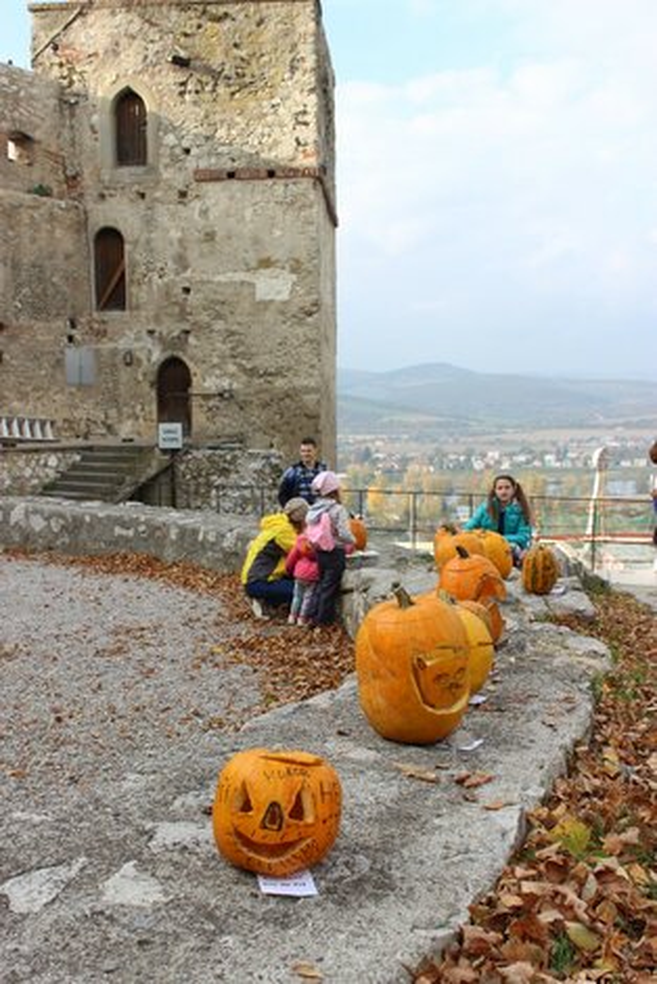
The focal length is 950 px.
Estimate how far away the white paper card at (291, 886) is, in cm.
315.0
